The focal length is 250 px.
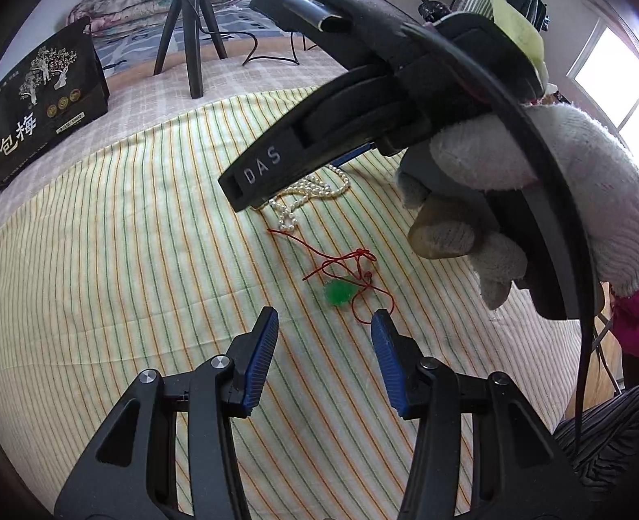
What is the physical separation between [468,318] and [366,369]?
92 millimetres

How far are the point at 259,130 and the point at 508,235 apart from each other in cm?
20.9

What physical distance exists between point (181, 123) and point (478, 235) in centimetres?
25.8

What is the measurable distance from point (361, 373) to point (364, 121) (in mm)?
129

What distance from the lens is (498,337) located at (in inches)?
6.41

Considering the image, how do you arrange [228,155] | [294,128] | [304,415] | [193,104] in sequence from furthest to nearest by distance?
[193,104] → [228,155] → [304,415] → [294,128]

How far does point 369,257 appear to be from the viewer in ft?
0.550

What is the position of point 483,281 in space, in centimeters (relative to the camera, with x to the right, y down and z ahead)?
(8.0, 1.1, 10.4)

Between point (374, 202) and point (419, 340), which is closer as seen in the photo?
point (419, 340)

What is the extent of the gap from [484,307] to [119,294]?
26.7 centimetres

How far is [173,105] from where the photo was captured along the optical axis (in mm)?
207

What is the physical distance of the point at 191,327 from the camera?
0.414ft

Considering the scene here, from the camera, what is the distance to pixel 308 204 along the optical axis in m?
0.178

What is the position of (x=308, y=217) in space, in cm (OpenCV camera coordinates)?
(-0.8, -2.9, 17.2)

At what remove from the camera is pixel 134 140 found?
172 mm

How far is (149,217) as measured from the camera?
0.148 meters

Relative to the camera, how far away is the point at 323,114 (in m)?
0.065

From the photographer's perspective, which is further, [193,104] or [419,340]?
[193,104]

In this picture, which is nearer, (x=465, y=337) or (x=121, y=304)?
(x=121, y=304)

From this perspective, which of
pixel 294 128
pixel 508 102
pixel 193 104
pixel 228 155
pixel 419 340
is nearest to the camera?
pixel 508 102

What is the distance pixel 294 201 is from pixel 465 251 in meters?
0.120

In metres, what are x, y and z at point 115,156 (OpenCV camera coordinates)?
(-0.192, -0.094, 0.162)

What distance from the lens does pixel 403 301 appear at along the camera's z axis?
16.0 cm
